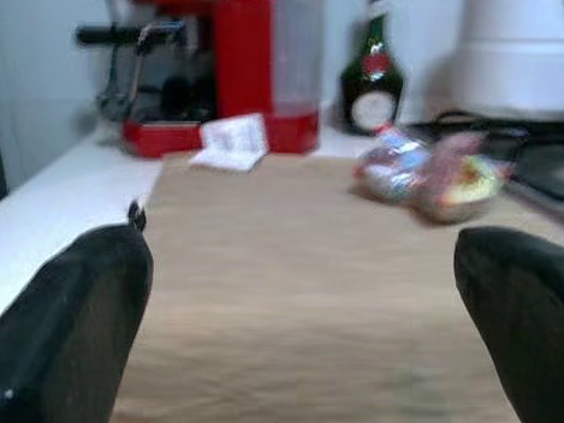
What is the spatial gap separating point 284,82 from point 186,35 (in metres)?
0.146

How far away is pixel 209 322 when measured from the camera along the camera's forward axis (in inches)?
11.01

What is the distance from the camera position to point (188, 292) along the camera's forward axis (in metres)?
0.297

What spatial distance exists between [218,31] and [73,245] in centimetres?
53.2

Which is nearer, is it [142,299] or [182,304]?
[142,299]

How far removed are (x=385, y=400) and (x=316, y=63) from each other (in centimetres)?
44.2

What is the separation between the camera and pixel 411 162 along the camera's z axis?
428 mm

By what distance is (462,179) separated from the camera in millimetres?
393

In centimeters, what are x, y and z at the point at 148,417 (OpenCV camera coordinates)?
(-8.1, 12.4, 29.6)

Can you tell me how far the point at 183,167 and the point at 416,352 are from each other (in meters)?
0.355

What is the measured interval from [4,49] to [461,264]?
2.794 ft

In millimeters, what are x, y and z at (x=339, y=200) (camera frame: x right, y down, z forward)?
(53, -10, 456)

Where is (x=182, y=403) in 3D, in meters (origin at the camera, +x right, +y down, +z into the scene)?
(-0.059, 0.114, 0.292)

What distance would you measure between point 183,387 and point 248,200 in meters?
0.205

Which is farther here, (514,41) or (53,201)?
(514,41)

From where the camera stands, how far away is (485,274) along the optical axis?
0.092 metres

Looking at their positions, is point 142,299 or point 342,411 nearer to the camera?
point 142,299

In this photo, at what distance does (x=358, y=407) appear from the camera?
30.6cm

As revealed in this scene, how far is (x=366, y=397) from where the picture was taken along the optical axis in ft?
0.995

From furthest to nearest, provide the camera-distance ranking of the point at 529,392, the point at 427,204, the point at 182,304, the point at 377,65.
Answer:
1. the point at 377,65
2. the point at 427,204
3. the point at 182,304
4. the point at 529,392

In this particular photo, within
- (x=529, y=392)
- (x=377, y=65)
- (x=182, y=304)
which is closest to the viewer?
(x=529, y=392)

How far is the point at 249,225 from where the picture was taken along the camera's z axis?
1.306ft

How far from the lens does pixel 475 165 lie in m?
0.404
